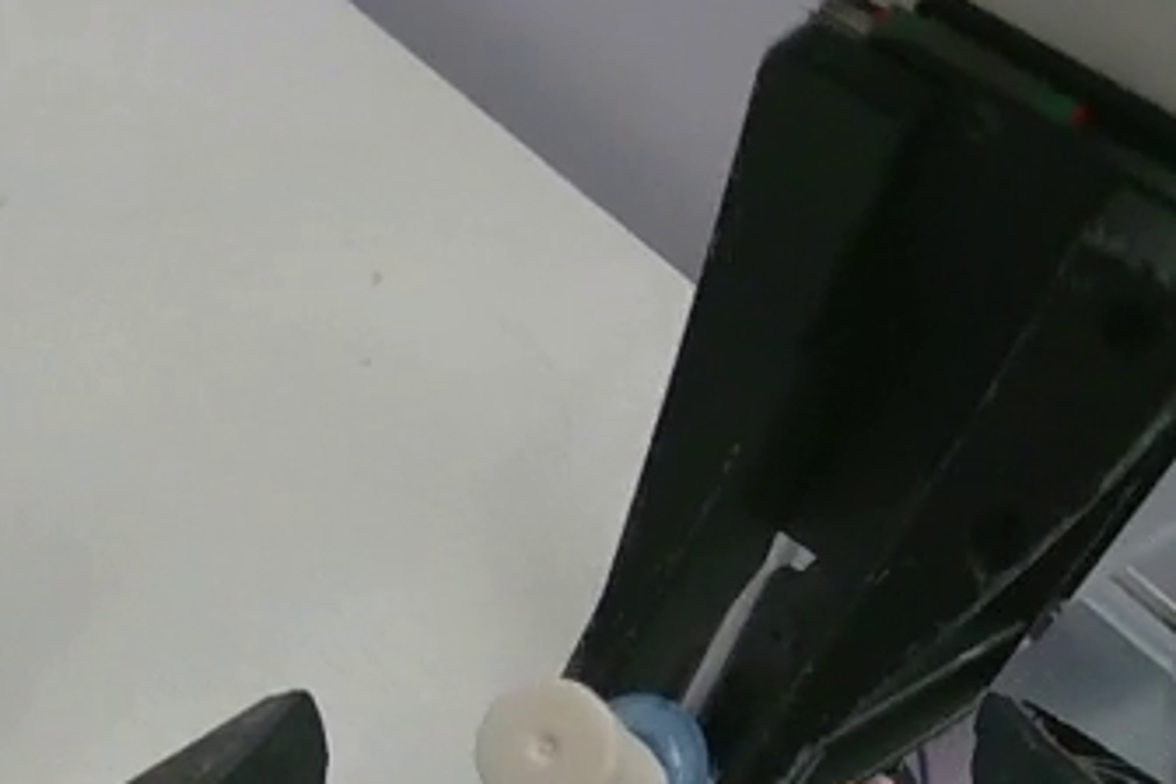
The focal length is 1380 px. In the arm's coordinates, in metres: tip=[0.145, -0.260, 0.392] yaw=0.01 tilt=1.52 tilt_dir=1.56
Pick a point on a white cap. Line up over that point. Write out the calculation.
White cap: pixel (561, 761)
Going straight down, the gripper lands at: (631, 731)
Error right in the image ~ -0.007 m
Error up in the image ~ -0.004 m
Image right, in the arm's axes = (cos(yaw), sin(yaw)) = (cos(0.01), sin(0.01)) = (1.000, 0.010)
Image up, in the arm's axes = (-sin(yaw), cos(yaw)) = (-0.010, 1.000)
Move = error right * image right + error up * image up = -0.007 * (1.000, 0.010) + (-0.004) * (-0.010, 1.000) = (-0.007, -0.004) m
Goal = tip + move = (0.145, -0.260) + (-0.007, -0.004) = (0.138, -0.264) m
Distance to move = sqrt((-0.007)**2 + (-0.004)**2) = 0.008 m
Already lined up (within 0.02 m)? 0.008 < 0.02, so yes
